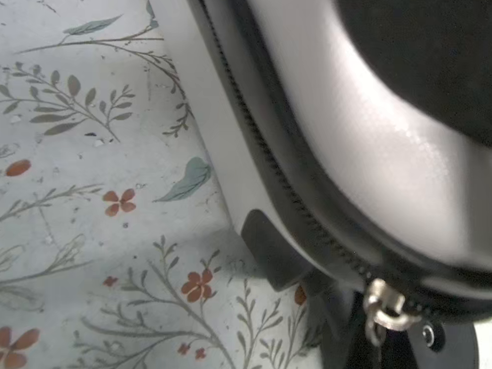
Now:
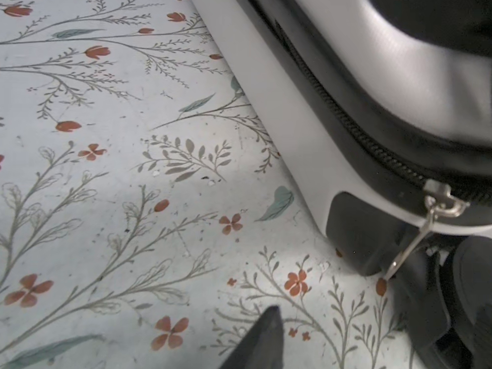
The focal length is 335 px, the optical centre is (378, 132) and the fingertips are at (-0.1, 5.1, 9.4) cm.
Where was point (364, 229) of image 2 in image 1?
[285, 258]
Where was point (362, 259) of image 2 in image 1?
[279, 281]
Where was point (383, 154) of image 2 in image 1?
[319, 232]
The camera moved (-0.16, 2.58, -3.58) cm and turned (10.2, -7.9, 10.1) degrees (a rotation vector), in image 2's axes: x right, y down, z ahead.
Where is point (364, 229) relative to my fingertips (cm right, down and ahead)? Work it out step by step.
Match in image 1: (285, 258)
Lens distortion: small
Without the rotation = (285, 258) rotated by (-10.2, 7.9, -10.1) degrees = (357, 339)
Parallax in y = 339 - 229 = 110 px
Pixels from centre = 339 - 132 = 207 px
Depth = (focal length * move down - pixels from centre * move ahead) / parallax = (335 * 2.58 - 207 * (-3.58)) / 110 = (864.3 - (-741.06)) / 110 = 1605.36 / 110 = 14.6 cm
Right of the camera ~ -0.6 cm
Down from the camera ~ 3.9 cm
Offset = (right, down, depth) - fingertips = (-0.6, 3.9, 14.6) - (-0.1, 5.1, 9.4) = (-0.5, -1.2, 5.2) cm
Between the fingers? no
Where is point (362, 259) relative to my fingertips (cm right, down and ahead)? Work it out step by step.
Match in image 1: (279, 281)
Lens distortion: small
Without the rotation = (279, 281) rotated by (-10.2, 7.9, -10.1) degrees = (355, 367)
Parallax in y = 367 - 259 = 108 px
Pixels from centre = 367 - 132 = 235 px
Depth = (focal length * move down - pixels from centre * move ahead) / parallax = (335 * 2.58 - 235 * (-3.58)) / 108 = (864.3 - (-841.3)) / 108 = 1705.6 / 108 = 15.8 cm
Right of the camera ~ -0.8 cm
Down from the camera ~ 5.6 cm
Offset = (right, down, depth) - fingertips = (-0.8, 5.6, 15.8) - (-0.1, 5.1, 9.4) = (-0.7, 0.5, 6.4) cm
Between the fingers? no
